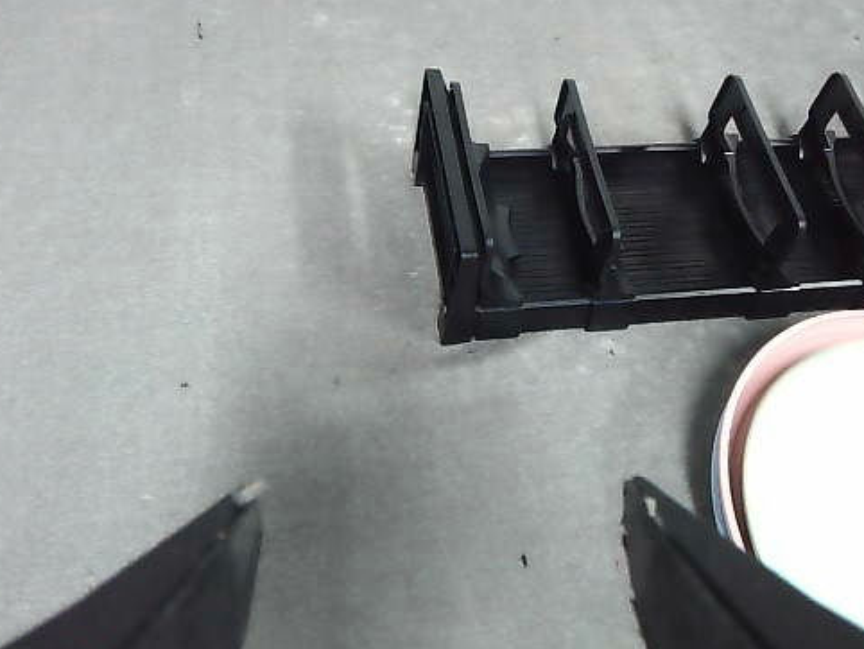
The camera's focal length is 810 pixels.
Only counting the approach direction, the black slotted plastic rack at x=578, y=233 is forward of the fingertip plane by 33.2 centimeters.
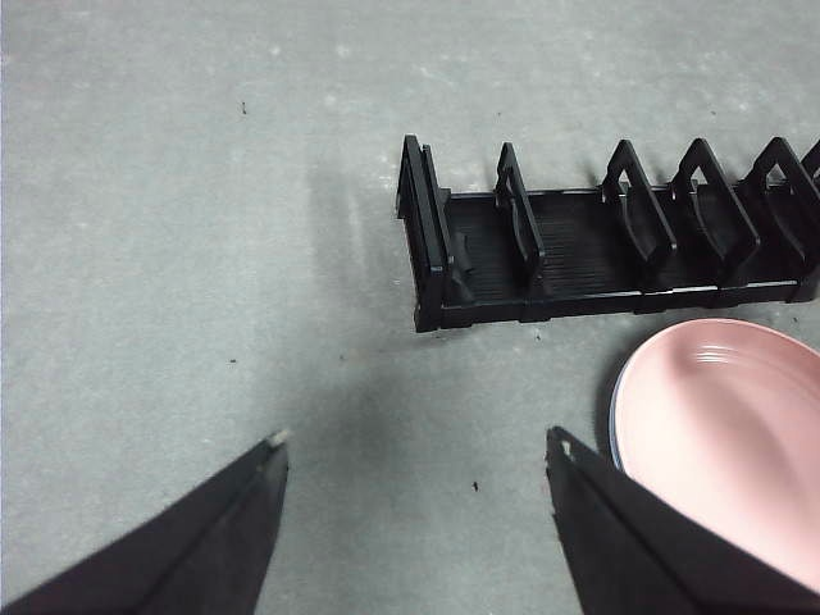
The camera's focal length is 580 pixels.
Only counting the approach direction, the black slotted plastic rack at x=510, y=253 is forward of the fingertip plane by 33.7 centimeters.
